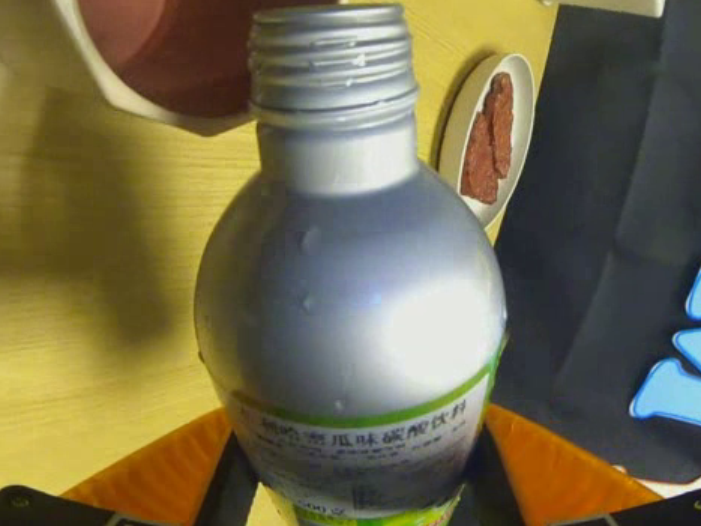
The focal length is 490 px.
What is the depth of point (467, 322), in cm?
8.4
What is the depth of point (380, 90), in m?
0.075
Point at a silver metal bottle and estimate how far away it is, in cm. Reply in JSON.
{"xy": [347, 272], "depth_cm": 7.7}
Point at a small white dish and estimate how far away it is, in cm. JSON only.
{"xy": [514, 65], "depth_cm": 48.4}
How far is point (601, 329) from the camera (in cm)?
69.1
